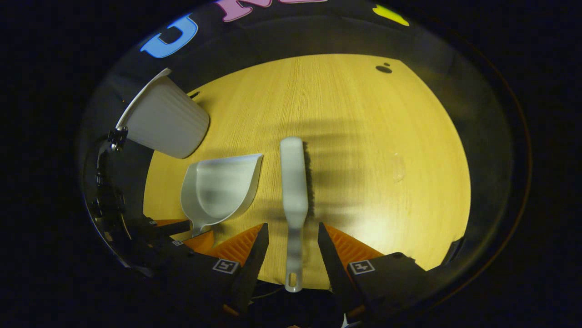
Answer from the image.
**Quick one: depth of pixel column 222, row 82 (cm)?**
approx. 47.4 centimetres

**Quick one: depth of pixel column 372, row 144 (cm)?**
approx. 23.5 centimetres

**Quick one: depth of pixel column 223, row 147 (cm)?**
approx. 32.2 centimetres

